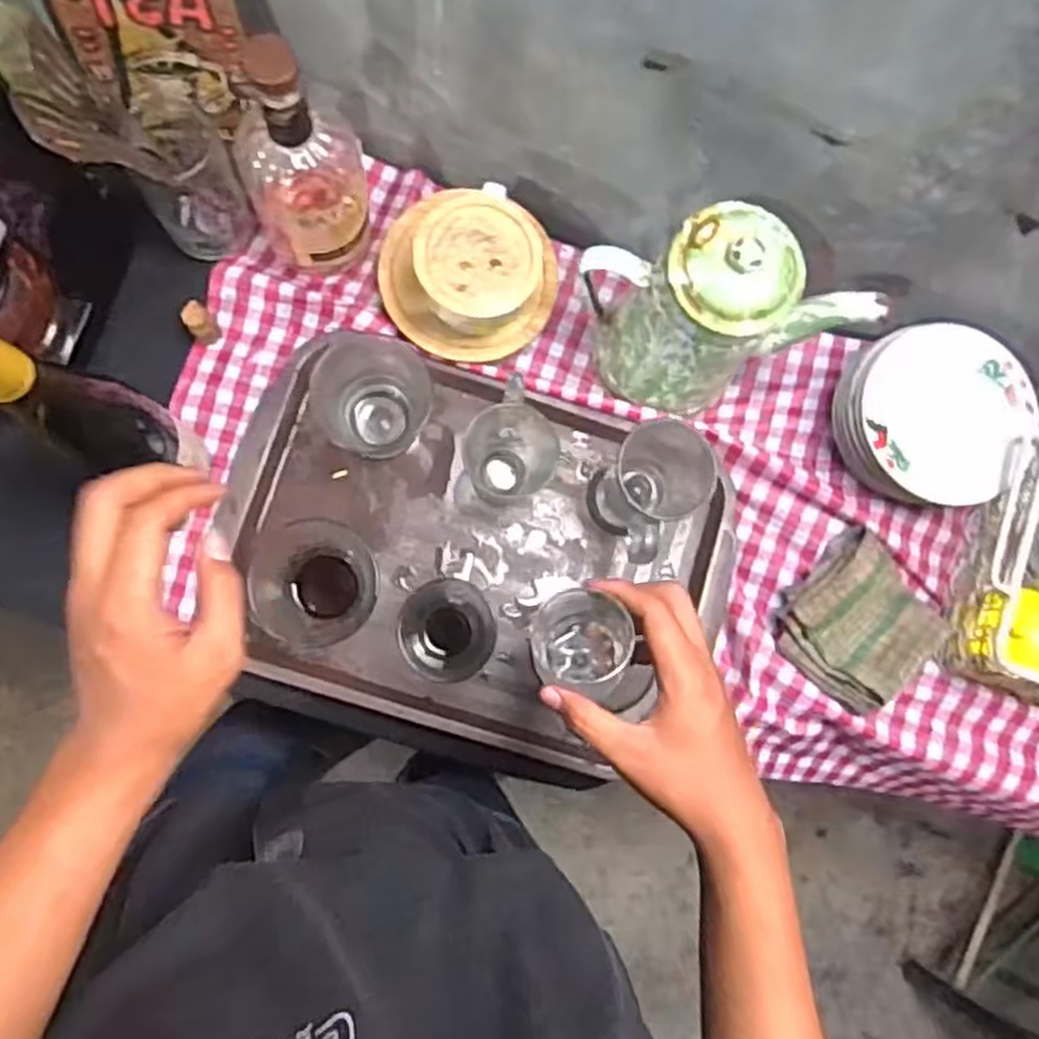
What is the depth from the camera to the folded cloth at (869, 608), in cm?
67.3
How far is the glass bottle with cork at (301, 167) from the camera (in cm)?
60.6
